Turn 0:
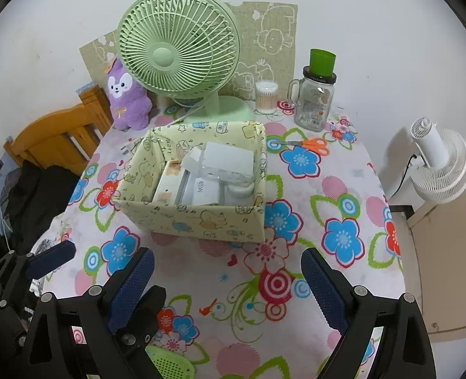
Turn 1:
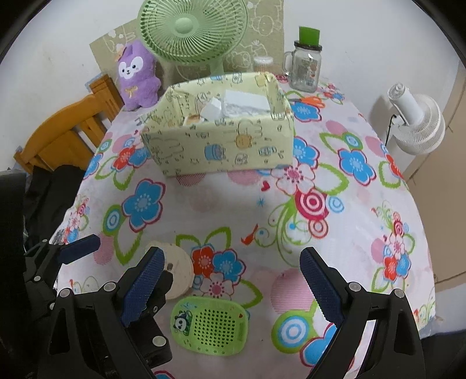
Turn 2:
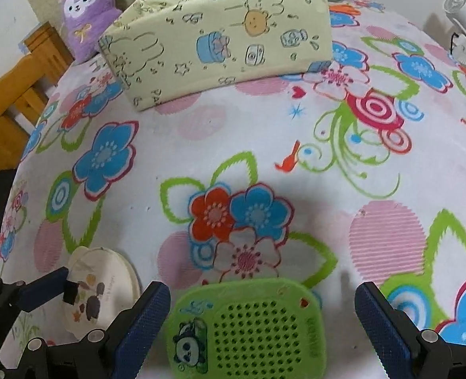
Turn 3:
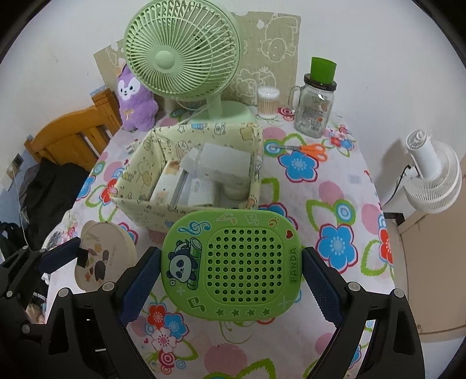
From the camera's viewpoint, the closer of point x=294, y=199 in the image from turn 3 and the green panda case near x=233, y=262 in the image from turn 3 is the green panda case near x=233, y=262 in the image from turn 3.
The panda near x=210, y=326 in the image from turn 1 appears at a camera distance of 16.5 cm.
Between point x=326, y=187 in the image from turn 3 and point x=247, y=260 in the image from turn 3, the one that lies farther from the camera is point x=326, y=187 in the image from turn 3.
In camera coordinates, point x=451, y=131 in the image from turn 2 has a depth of 15.7 cm.
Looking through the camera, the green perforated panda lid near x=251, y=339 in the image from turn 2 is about 11.4 cm away.
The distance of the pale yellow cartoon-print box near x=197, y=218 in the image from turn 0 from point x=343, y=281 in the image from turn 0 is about 17.2 cm.
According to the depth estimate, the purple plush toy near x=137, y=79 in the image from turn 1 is 36.1 cm from the camera.
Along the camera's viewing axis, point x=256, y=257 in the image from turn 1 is 21.0 cm out.
